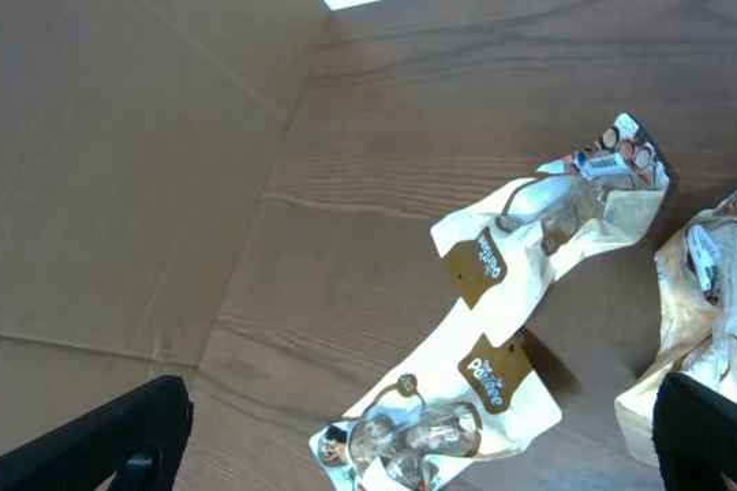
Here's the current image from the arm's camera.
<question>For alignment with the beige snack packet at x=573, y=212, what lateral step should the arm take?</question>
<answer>Probably 15.7 centimeters to the right.</answer>
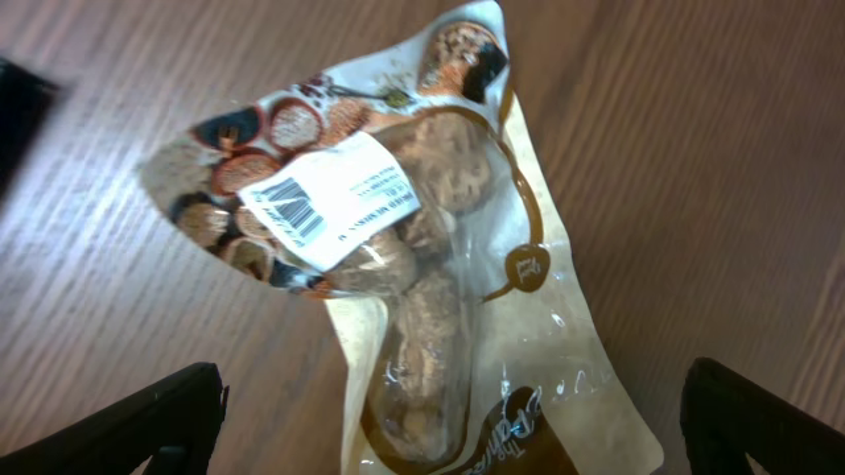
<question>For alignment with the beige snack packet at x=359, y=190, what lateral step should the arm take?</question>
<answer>Probably 2.1 centimeters to the left.</answer>
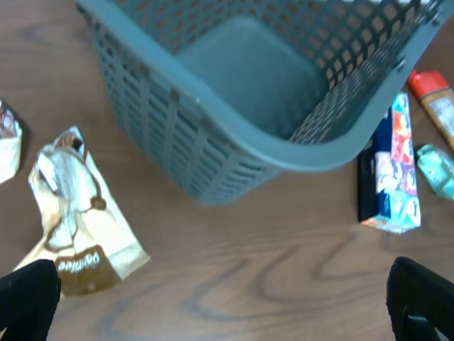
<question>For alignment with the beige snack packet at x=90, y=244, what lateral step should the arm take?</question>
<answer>Probably 15.0 centimeters to the left.</answer>
